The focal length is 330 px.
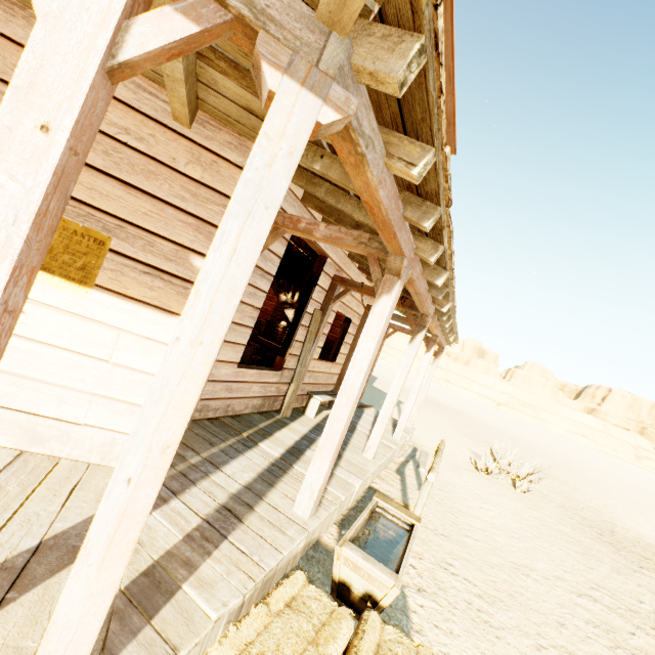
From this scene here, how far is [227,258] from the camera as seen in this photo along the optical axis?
4.05ft

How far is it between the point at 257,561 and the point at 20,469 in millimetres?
1795

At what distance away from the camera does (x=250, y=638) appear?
1798mm

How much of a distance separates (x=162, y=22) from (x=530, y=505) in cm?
1090

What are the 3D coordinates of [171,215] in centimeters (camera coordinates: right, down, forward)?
(-125, -90, 263)

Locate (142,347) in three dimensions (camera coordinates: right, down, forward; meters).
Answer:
(-1.51, 0.16, 2.67)

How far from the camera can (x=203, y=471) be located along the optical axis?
3.19 metres

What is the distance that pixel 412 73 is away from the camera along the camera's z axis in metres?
1.30

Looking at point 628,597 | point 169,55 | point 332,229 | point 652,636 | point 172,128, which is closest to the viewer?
point 169,55

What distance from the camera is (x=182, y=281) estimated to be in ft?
8.91

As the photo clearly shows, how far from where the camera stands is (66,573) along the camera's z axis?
68.3 inches

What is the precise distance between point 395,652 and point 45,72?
3285 millimetres

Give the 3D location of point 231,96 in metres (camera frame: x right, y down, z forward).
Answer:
(-0.66, -1.59, 2.26)

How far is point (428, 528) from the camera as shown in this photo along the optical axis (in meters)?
4.88

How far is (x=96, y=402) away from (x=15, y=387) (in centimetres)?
53

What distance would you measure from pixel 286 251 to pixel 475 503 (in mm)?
6391

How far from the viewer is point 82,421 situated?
259 centimetres

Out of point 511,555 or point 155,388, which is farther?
point 511,555

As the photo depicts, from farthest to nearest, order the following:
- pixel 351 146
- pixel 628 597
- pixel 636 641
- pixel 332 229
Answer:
pixel 628 597 > pixel 636 641 > pixel 332 229 > pixel 351 146

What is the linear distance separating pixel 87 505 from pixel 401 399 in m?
19.9

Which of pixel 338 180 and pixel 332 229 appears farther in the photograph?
pixel 332 229

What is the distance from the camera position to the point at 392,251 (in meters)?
3.00

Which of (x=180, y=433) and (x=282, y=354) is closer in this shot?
(x=180, y=433)
